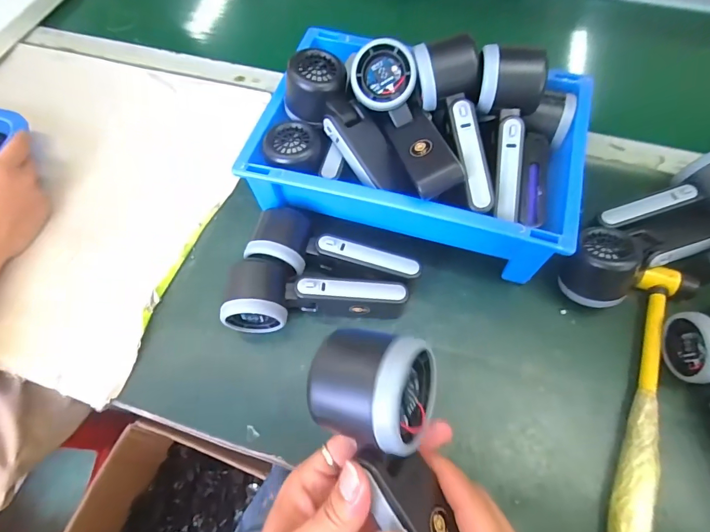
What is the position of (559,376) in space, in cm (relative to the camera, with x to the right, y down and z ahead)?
(18.2, 9.9, 37.1)

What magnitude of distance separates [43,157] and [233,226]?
252 mm

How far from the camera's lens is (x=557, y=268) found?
399 millimetres

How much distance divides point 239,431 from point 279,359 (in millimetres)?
69

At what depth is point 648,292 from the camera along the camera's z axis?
0.393m

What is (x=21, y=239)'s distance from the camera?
0.438 meters

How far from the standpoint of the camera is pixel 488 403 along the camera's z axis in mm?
368

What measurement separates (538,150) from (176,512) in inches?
37.10

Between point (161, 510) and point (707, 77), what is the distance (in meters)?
2.002

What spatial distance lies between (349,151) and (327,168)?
0.027 m

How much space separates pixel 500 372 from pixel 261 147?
0.308 m

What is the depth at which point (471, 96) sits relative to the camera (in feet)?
1.215

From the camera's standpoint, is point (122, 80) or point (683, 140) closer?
point (122, 80)

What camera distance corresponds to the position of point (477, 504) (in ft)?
0.763

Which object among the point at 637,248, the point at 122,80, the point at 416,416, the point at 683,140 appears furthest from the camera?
the point at 683,140

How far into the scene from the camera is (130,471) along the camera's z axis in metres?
0.785

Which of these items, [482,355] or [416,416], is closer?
[416,416]

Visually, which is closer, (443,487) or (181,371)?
(443,487)

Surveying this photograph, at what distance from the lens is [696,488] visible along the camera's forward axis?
13.22 inches

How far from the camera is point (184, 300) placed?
0.420 m

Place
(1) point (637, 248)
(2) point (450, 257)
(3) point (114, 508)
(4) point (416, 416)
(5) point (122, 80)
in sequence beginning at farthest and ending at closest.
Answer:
(3) point (114, 508) > (5) point (122, 80) > (2) point (450, 257) > (1) point (637, 248) > (4) point (416, 416)

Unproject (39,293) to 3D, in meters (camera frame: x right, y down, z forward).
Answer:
(-0.330, 0.029, 0.435)

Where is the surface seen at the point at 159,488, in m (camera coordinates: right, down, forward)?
(-0.420, 0.478, 0.894)
